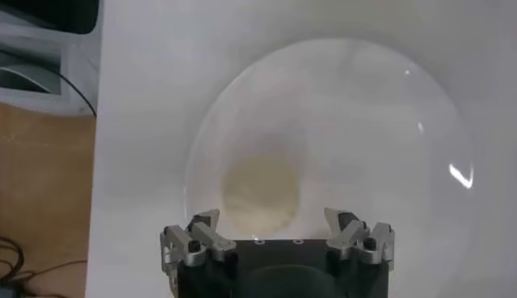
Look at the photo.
How far from the camera would you say the bun is (cm)? No need to be exact. Don't use digits. Twenty-six centimetres.
Taking depth into account, what's the distance between the plate located at [388, 121] and the bun located at [260, 191] (cm)? No need to be exact. Don't use digits. Sixteen centimetres.
Please work out how wide the bun is. Measure in cm. No need to be exact. Don't use digits. Eight centimetres.
What depth would a depth sensor at the camera report for the plate (cm)? No need to be exact. Don't use digits. Twenty-nine centimetres.
